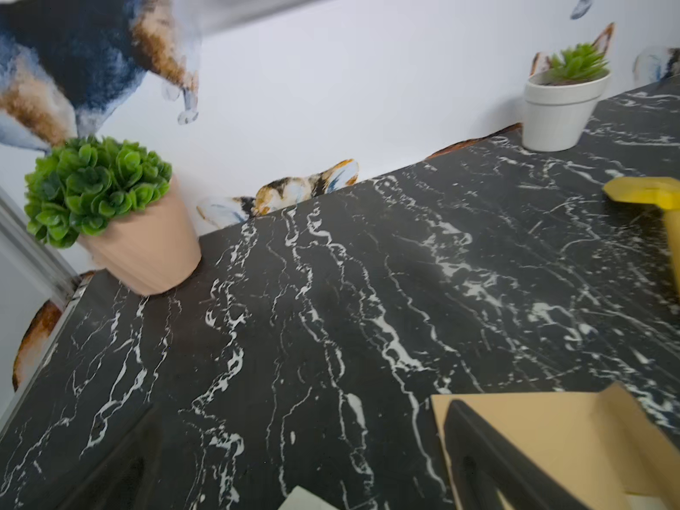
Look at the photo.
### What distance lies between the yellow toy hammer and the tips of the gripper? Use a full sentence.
Right now, the yellow toy hammer is 413 millimetres from the gripper tips.

